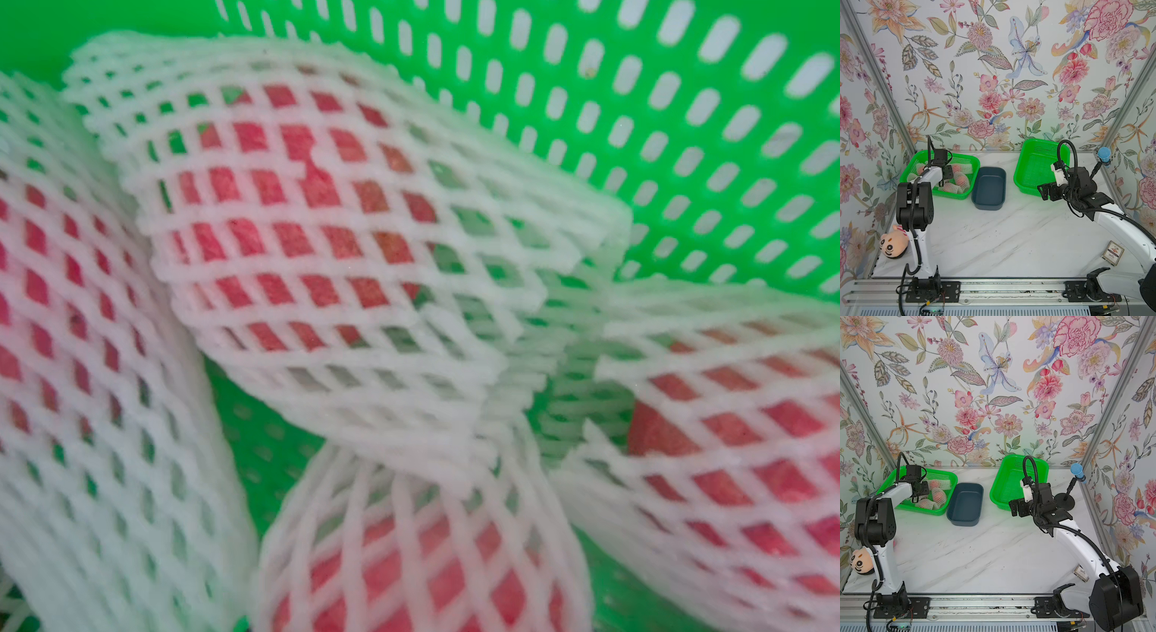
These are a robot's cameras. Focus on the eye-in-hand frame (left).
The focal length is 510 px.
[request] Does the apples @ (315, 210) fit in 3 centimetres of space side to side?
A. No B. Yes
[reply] A
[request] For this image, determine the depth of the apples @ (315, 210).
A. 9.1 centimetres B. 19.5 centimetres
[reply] A
